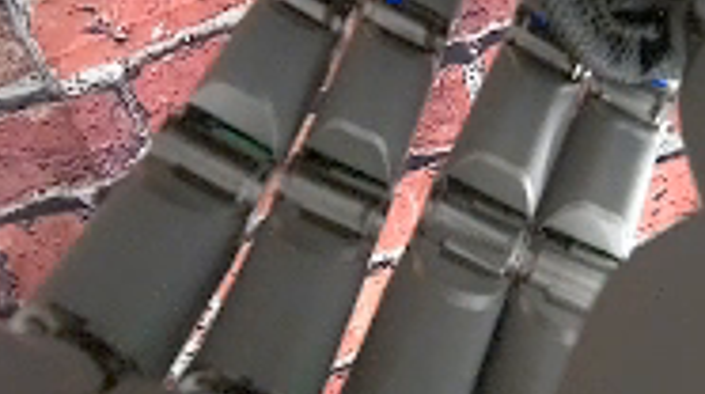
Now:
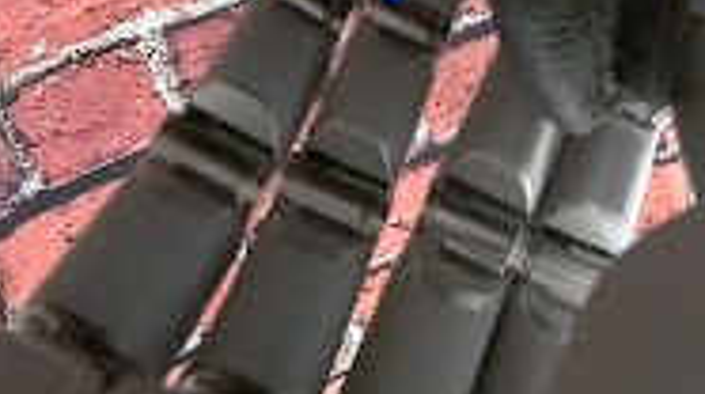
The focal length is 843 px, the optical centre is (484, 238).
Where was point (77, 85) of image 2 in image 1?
[188, 64]
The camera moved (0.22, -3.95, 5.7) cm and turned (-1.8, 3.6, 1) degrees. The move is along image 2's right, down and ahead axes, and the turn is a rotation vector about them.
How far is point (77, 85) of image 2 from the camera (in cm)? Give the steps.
Match in image 1: (188, 64)
Lens distortion: small, but non-square pixels can throw off triangulation
Estimated depth: about 50.5 cm
